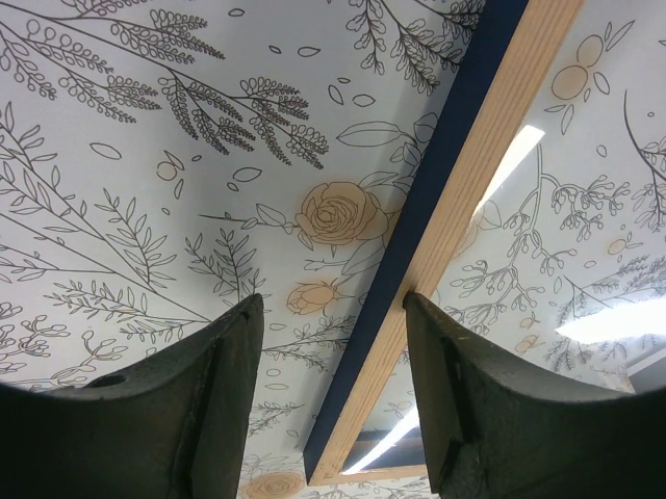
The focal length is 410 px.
Please report the distance between the lens and the spot at column 159, row 276.
=> 0.143 meters
Say the depth of the spot at column 437, row 251.
=> 0.145 meters
Which sits closer to the camera, the spot at column 338, row 472 or the spot at column 239, row 280, in this frame?
=> the spot at column 239, row 280
If you stretched a string from the spot at column 26, row 72 straight to the spot at column 239, row 280, how long would it be?
=> 0.086 meters
